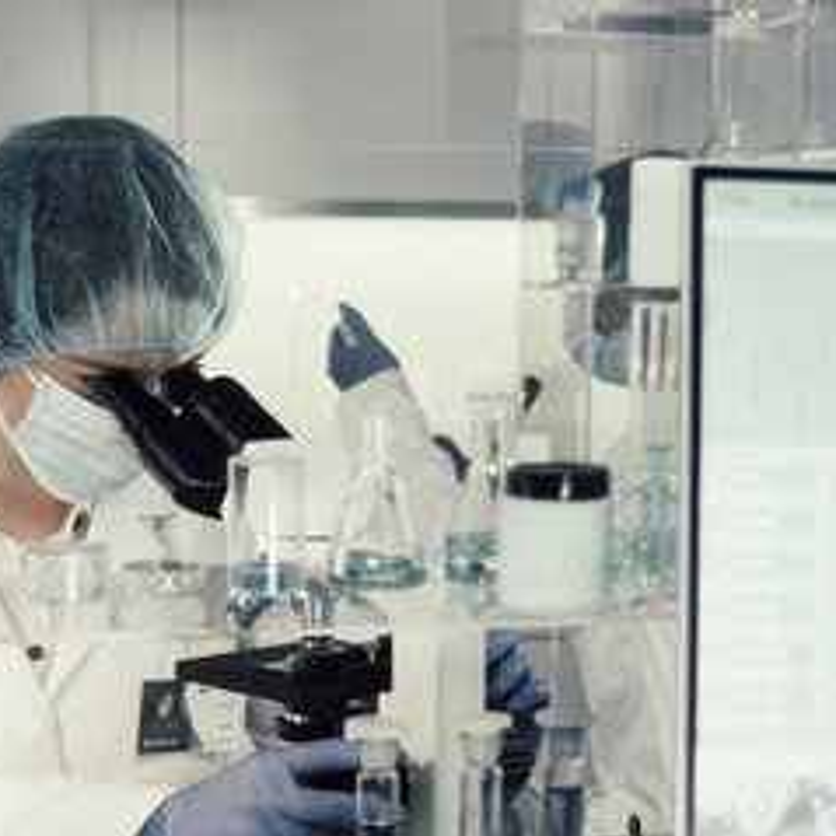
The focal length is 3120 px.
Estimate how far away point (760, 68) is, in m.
1.692
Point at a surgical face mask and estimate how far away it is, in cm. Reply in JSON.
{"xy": [71, 445], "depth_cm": 207.8}
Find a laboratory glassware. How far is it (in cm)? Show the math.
Location: (655, 452)
Edges: (648, 596), (655, 302)
Apparent span = sqrt((655 - 648)^2 + (596 - 302)^2) = 294 px
True span: about 14.7 cm
Depth = focal length * true span / apparent span = 3120 * 14.7 / 294 = 156.0 cm
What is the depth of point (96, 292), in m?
2.138
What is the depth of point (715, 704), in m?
1.306
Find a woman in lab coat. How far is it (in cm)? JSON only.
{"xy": [19, 484], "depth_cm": 218.8}
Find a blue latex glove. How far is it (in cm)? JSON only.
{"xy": [250, 823], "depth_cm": 181.1}
